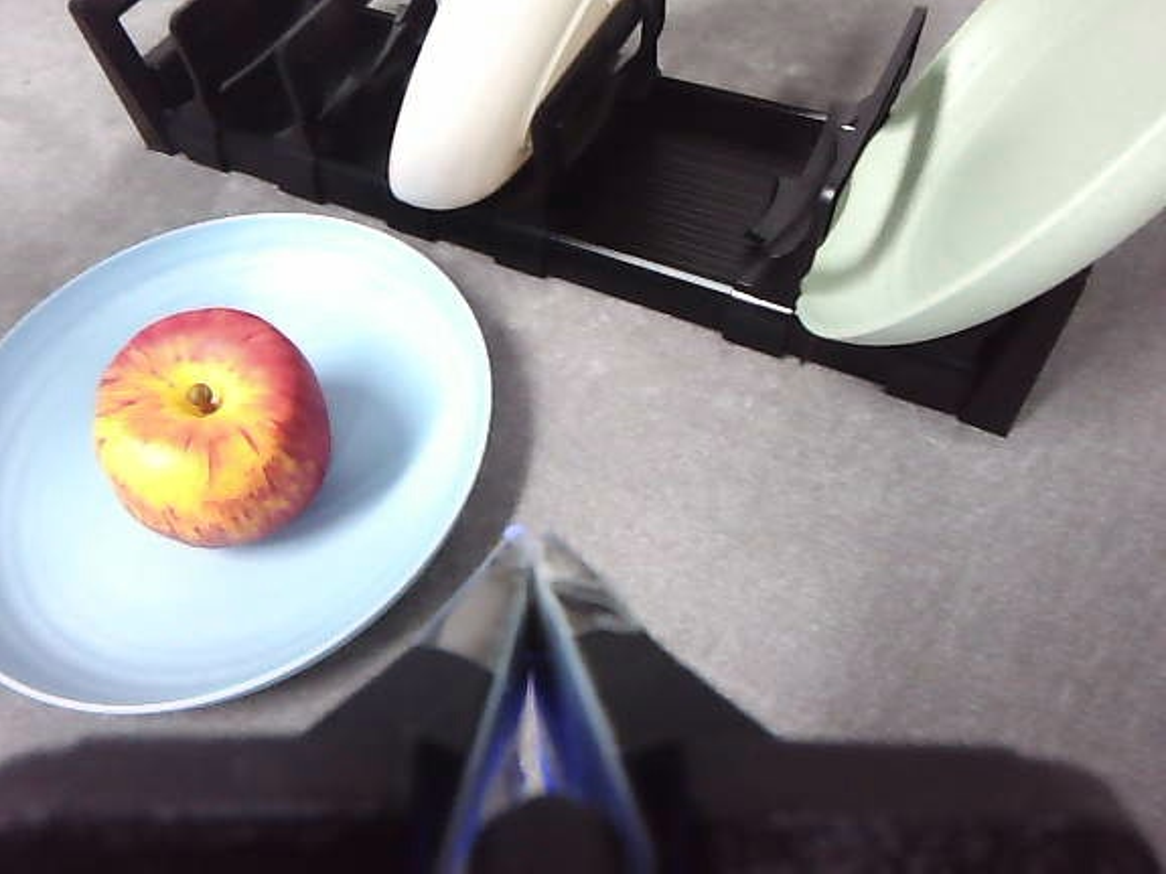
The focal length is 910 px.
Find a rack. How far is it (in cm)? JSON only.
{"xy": [680, 185], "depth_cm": 39.0}
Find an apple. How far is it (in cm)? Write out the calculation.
Pixel: (209, 426)
Opposite edges: (211, 309), (211, 546)
Apparent size = 546 − 309 = 237 px
Actual size ≈ 7.3 cm
Depth = focal length × actual size / apparent size = 910 × 7.3 / 237 = 28.0 cm
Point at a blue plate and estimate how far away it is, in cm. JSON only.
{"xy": [29, 548], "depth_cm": 32.0}
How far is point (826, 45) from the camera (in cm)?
43.8
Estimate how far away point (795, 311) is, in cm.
31.8
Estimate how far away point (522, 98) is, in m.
0.28
